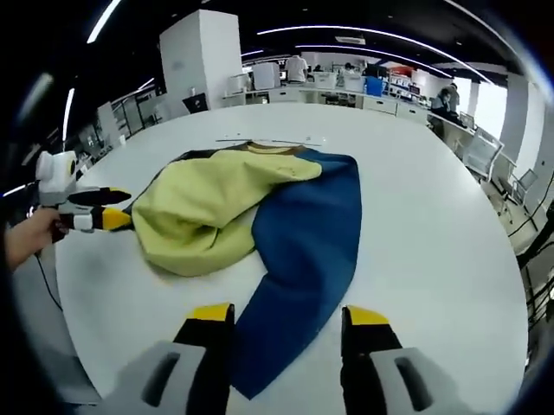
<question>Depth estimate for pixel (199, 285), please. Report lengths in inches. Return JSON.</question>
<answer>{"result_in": 6.2}</answer>
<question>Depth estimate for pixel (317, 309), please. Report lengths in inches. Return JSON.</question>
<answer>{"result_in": 4.9}</answer>
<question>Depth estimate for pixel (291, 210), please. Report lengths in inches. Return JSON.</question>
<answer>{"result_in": 8.1}</answer>
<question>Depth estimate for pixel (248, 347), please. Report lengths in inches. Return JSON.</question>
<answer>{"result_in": 4.4}</answer>
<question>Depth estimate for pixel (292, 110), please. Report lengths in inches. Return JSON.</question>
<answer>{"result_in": 26.9}</answer>
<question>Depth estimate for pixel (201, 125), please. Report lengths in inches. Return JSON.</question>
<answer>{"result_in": 25.8}</answer>
